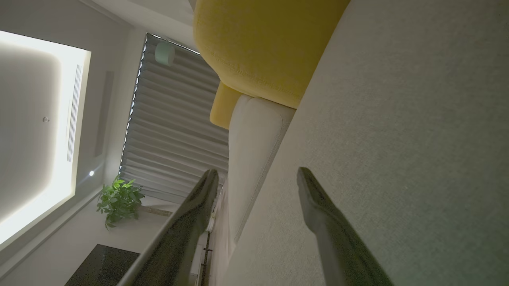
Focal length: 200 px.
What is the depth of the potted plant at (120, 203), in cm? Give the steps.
Real size ≈ 64.6 cm
Edge pixels: (113, 182), (125, 217)
Apparent size = √((125 - 113)² + (217 - 182)²) = 37 px
Distance = focal length × real size / apparent size = 200 × 64.6 / 37 = 349.2 cm
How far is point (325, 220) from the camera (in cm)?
7.5
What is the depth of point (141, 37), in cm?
323.8
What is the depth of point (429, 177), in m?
0.134
